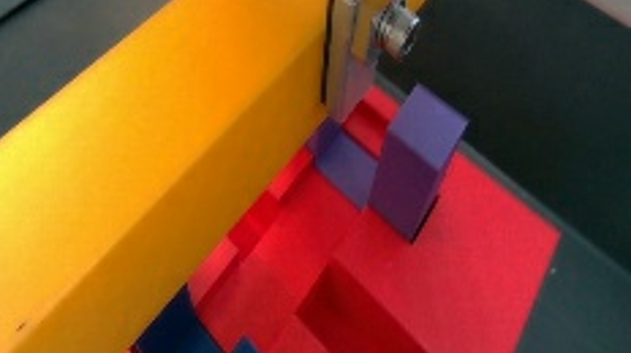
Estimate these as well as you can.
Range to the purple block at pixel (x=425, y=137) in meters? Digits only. 0.211
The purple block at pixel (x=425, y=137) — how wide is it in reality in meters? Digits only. 0.032
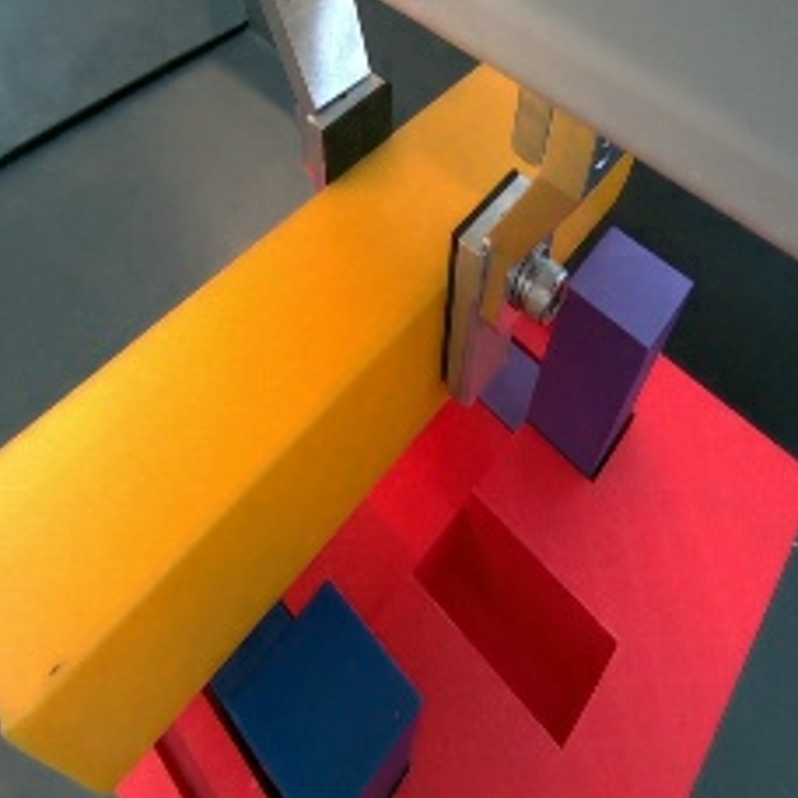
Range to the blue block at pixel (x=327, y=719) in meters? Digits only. 0.114
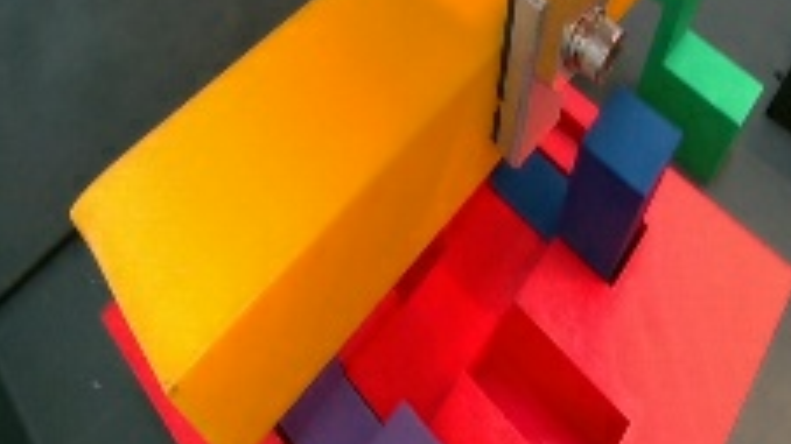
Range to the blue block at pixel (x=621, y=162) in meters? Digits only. 0.215
